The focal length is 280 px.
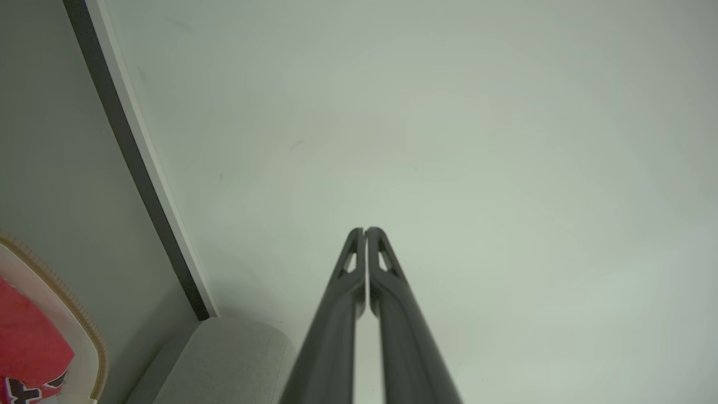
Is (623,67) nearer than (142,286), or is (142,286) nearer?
(623,67)

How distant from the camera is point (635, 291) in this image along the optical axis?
754 mm

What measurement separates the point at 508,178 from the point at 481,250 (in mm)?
196

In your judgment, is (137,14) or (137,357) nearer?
(137,14)

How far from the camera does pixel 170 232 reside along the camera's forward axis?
66.4 centimetres

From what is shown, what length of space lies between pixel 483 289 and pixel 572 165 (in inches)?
14.96

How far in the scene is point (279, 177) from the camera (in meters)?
0.589

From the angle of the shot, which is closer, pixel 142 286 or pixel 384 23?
pixel 384 23

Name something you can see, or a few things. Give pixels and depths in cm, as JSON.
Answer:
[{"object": "basket", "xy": [84, 343], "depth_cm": 35.0}]

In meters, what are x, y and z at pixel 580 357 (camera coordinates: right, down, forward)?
(0.753, 0.490, 0.898)

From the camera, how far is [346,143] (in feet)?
1.800

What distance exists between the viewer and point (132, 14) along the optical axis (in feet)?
1.435

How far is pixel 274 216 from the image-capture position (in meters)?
0.640

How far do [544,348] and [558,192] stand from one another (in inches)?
23.39

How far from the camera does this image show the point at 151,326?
0.647m

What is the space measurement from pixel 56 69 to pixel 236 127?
29.1cm

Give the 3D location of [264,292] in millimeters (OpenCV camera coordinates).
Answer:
(-266, 222, 770)

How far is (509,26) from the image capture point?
0.443 m
